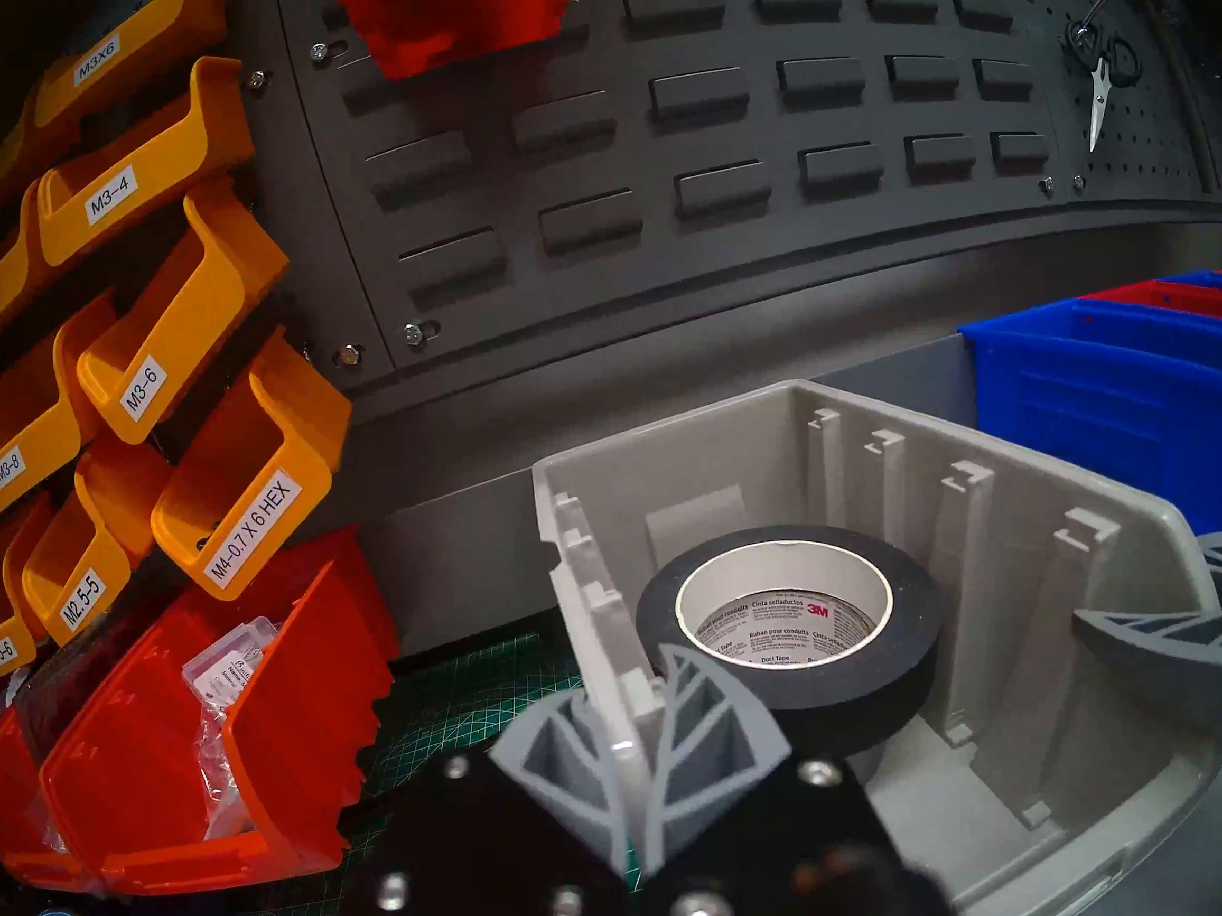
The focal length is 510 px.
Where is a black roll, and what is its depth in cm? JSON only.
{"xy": [844, 704], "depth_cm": 14.2}
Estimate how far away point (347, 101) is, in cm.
20.5
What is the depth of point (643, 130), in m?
0.24
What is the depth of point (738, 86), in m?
0.23
